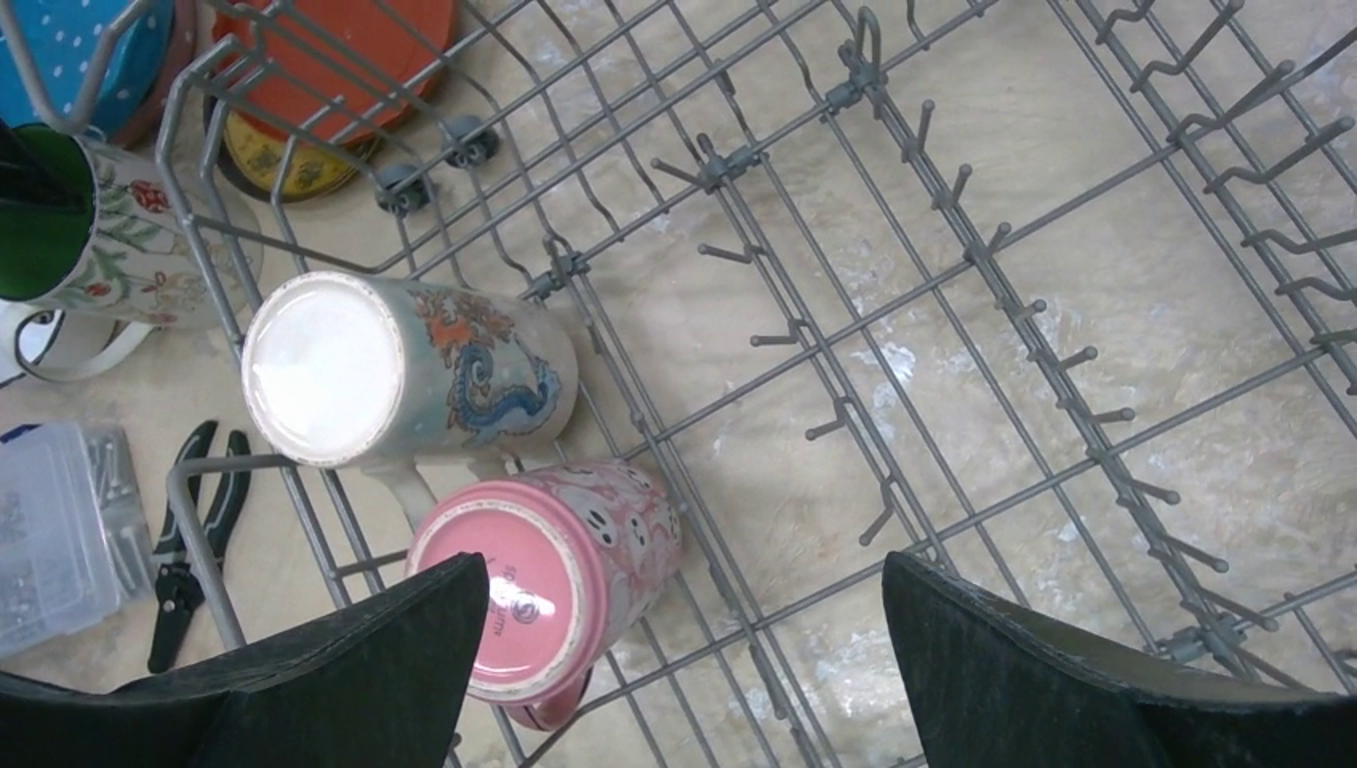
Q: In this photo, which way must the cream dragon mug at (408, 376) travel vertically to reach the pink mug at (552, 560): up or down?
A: down
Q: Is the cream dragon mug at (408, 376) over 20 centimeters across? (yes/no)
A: no
